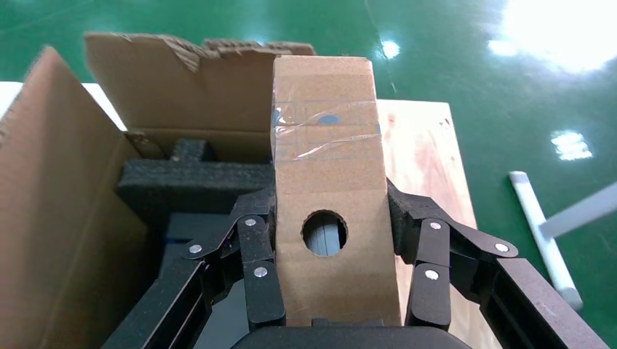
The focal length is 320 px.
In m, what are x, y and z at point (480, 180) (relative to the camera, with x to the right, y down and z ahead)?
(0.760, 0.012, 1.413)

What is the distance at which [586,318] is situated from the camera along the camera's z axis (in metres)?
1.127

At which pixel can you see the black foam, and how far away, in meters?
[193,182], 0.416 meters

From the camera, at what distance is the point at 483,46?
1836 mm

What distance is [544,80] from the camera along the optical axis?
174.1 cm

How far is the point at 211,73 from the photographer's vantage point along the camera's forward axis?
0.364 m

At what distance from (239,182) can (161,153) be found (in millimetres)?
144

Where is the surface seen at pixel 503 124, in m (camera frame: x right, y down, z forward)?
(0.970, -0.269, 1.588)

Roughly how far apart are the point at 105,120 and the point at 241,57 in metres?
0.194

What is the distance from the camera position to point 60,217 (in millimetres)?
326

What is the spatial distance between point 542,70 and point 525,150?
1.947ft

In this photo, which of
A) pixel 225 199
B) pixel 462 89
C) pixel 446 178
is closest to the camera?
pixel 225 199

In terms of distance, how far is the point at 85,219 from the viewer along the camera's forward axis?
1.187 feet

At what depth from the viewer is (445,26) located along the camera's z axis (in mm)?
1870

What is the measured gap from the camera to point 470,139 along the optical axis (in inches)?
59.96

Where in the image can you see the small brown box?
(327, 145)

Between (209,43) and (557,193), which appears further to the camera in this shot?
(557,193)

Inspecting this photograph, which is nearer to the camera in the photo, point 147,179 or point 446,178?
point 147,179

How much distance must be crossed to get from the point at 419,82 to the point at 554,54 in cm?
88.8
